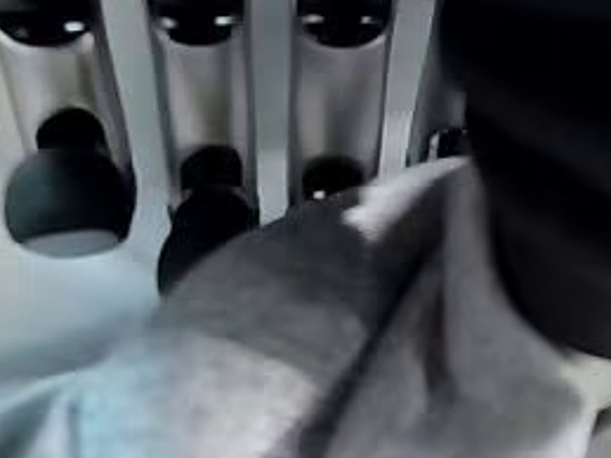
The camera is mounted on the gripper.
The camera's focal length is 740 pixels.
Input: Range to point <468, 201>? A rough figure will do.
Output: Maybe 8 cm.
Input: Range to point <541, 355>? A rough figure will do.
Output: Maybe 7 cm.
Input: Range to point <562, 251>? A rough figure will do.
Output: Maybe 6 cm.
